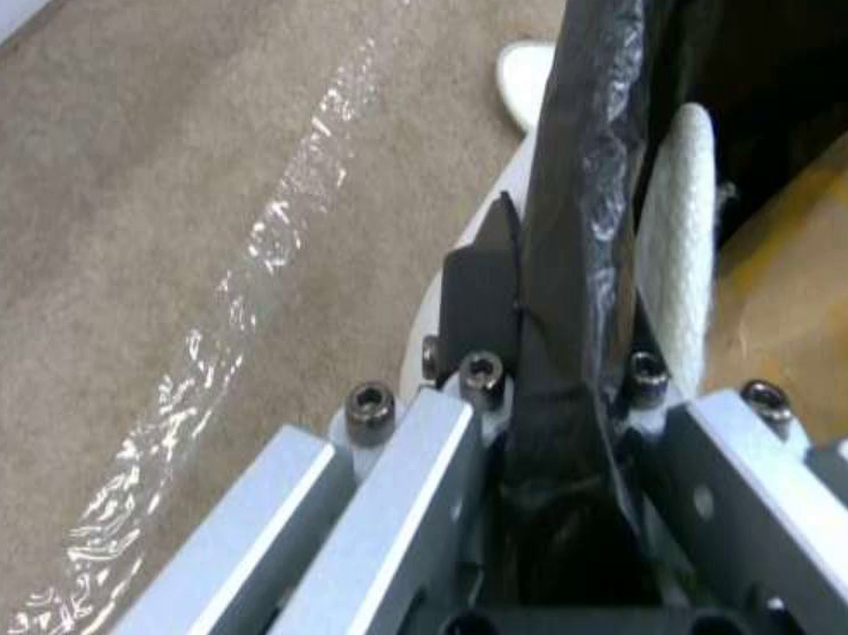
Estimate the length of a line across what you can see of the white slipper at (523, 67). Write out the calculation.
True size ≈ 8.9 cm
Edge pixels: (511, 116), (530, 40)
Size in pixels = sqrt((530 - 511)^2 + (116 - 40)^2) = 78 px
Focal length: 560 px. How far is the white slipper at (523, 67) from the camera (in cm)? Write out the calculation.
Depth = focal length * true size / size in pixels = 560 * 8.9 / 78 = 63.9 cm
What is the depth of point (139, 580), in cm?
38.2
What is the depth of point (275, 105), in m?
0.539
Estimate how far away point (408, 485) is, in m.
0.076
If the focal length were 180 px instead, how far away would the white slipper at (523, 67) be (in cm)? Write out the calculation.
Depth = focal length * true size / size in pixels = 180 * 8.9 / 78 = 20.5 cm
